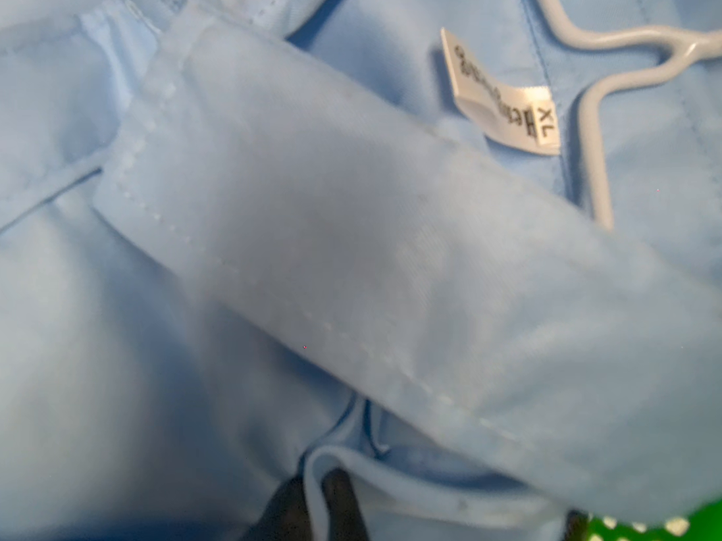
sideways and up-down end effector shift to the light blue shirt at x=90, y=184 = Left 0.043 m; up 0.059 m
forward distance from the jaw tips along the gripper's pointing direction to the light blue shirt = 0.020 m
